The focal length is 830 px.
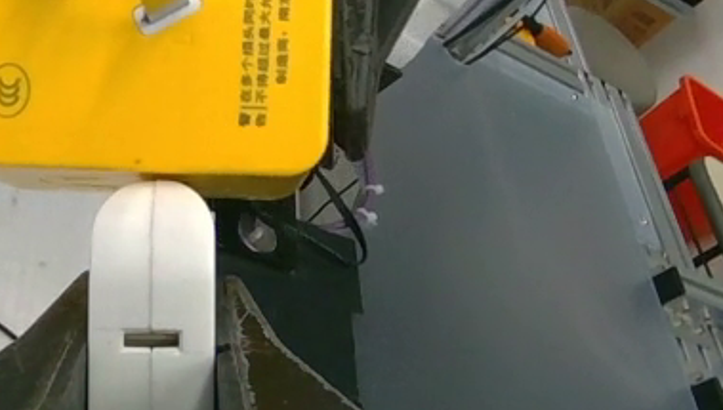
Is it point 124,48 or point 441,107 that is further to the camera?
point 441,107

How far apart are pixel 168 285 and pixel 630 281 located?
31.98 inches

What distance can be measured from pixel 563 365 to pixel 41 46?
66.6 centimetres

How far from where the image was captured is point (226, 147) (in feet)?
0.366

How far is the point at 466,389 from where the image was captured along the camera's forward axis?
632 mm

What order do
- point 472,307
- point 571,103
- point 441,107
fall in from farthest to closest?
point 571,103
point 441,107
point 472,307

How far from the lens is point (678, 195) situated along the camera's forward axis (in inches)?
87.62

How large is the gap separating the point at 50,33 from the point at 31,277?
37.7cm

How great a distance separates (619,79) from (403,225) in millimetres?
2084

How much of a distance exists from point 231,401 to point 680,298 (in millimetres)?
848

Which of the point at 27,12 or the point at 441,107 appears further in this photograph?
the point at 441,107

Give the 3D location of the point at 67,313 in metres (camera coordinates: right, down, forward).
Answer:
(-0.041, 0.015, 0.111)

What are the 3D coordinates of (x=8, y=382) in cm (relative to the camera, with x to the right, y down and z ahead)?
(-4.0, 2.0, 8.7)

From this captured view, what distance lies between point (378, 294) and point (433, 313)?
0.054 meters

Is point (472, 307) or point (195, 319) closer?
point (195, 319)

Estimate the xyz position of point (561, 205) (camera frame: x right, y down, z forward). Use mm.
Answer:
(190, 0, 866)

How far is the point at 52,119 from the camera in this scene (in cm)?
10.8

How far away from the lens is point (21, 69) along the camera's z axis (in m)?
0.108

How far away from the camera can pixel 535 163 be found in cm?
88.0

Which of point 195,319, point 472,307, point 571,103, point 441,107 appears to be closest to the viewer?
point 195,319

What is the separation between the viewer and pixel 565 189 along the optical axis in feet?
2.908

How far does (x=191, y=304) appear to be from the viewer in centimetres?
10.5

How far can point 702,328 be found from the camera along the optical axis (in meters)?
0.880
